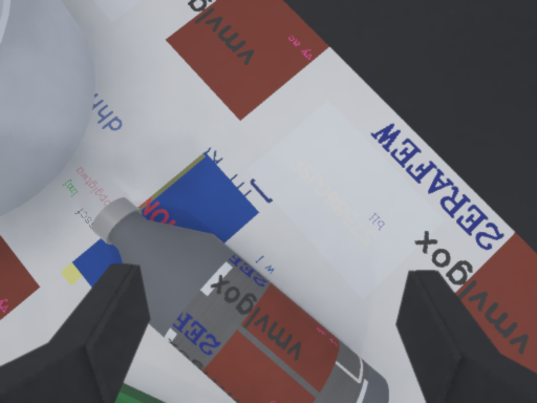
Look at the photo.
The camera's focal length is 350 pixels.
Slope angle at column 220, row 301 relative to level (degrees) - 16 degrees
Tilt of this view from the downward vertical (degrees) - 10 degrees
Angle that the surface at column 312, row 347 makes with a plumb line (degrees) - 50 degrees
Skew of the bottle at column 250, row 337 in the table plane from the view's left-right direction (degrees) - 39 degrees
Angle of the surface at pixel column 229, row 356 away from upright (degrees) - 73 degrees
